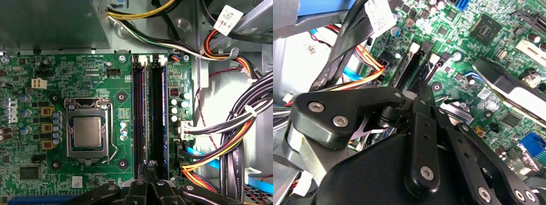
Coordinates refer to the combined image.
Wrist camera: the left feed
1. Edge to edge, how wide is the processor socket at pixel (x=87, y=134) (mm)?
29
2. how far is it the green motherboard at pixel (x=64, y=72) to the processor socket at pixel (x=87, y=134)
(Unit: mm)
73
